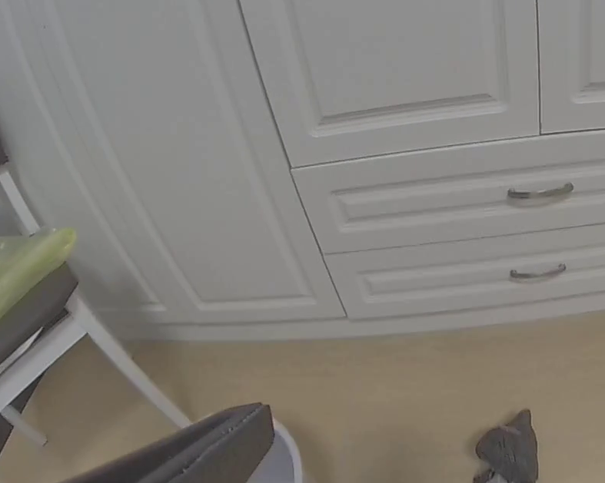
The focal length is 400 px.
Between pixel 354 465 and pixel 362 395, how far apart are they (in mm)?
147

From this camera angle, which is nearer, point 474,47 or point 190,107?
point 474,47

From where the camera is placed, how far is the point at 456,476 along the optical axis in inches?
23.05

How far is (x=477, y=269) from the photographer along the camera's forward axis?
68.6cm

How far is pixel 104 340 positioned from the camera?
680 mm

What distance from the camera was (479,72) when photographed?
1.551 feet

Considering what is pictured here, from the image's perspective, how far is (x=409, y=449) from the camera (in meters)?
0.66

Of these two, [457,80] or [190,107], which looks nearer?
[457,80]

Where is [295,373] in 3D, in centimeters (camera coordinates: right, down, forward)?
(-2.4, 29.2, 89.5)

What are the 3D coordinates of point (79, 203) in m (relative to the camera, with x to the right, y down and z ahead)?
(-0.484, -0.071, 0.852)

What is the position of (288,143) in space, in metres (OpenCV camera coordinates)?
(-0.025, -0.151, 0.626)

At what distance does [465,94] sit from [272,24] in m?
0.29

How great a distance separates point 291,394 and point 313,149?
0.53 metres

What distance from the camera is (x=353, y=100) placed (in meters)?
0.55

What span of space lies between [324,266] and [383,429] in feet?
1.08

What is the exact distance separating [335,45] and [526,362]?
2.208 ft

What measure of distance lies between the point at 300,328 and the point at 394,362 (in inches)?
9.17

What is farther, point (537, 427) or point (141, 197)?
point (141, 197)

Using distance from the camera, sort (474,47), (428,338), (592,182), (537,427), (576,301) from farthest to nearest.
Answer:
1. (428,338)
2. (576,301)
3. (537,427)
4. (592,182)
5. (474,47)

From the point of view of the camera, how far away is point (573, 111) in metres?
0.46

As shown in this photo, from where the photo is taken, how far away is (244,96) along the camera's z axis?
0.60 metres

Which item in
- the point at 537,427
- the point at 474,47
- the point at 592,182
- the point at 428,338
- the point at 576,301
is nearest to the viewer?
the point at 474,47

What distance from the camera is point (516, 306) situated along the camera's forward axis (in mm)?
729
